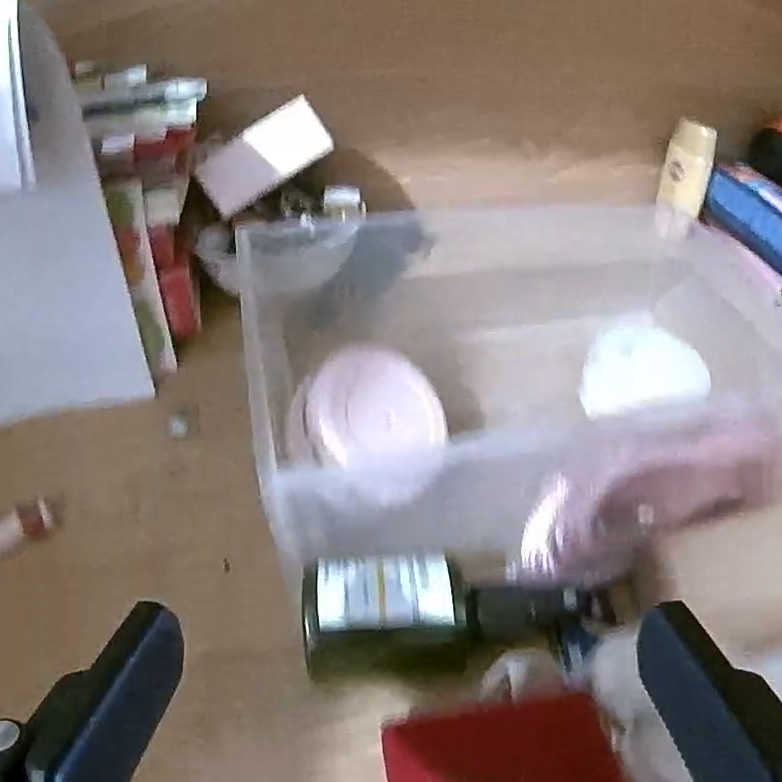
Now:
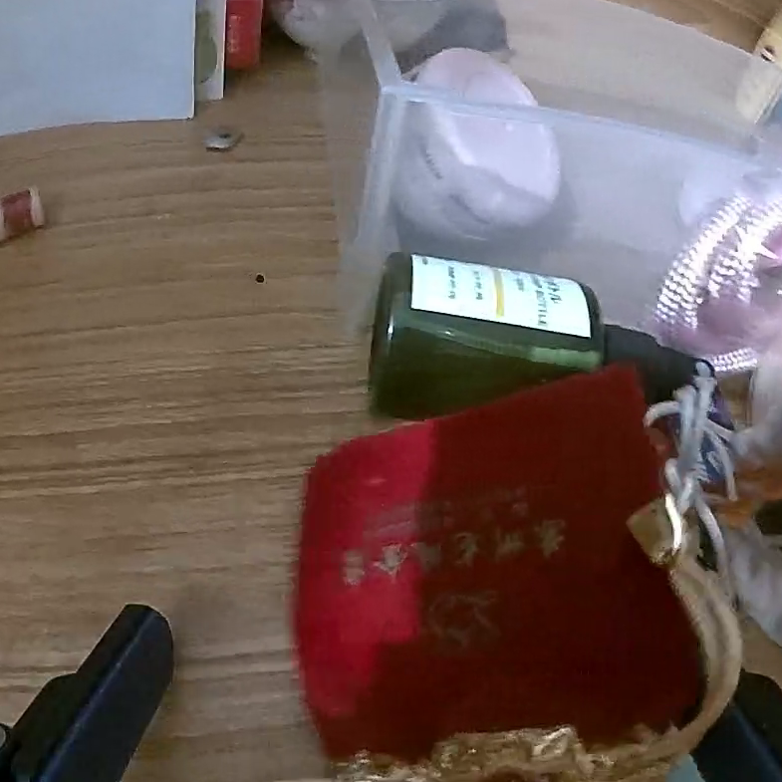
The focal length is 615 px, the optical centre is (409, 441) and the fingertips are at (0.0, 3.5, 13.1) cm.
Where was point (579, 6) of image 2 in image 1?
[472, 222]
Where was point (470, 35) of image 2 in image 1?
[374, 268]
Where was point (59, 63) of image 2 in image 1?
[30, 360]
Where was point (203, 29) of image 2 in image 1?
[144, 317]
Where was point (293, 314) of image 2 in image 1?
[256, 597]
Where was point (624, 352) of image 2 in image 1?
[491, 610]
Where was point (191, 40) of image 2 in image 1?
[135, 330]
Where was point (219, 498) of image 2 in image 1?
[227, 754]
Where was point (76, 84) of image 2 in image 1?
[49, 375]
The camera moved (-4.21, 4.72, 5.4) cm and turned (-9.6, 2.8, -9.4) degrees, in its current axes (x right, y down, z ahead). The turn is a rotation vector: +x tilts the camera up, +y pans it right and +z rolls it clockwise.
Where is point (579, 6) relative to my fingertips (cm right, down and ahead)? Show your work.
Match in image 1: (472, 222)
Lens distortion: too large to triangulate
Depth by eye ≈ 22.3 cm
Right of the camera ≈ 7.8 cm
Down from the camera ≈ -20.1 cm
From the fingertips = (right, down, depth) - fingertips = (7.8, -20.1, 22.3) - (0.0, 3.5, 13.1) = (7.8, -23.6, 9.2) cm
Would closing now pinch that exact spot? no
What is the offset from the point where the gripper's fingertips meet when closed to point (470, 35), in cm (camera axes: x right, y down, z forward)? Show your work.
Match in image 1: (374, 268)
Lens distortion: too large to triangulate
Depth by eye ≈ 23.4 cm
Right of the camera ≈ 2.8 cm
Down from the camera ≈ -18.5 cm
From the fingertips = (right, down, depth) - fingertips = (2.8, -18.5, 23.4) - (0.0, 3.5, 13.1) = (2.8, -22.0, 10.3) cm
Would closing now pinch that exact spot? no
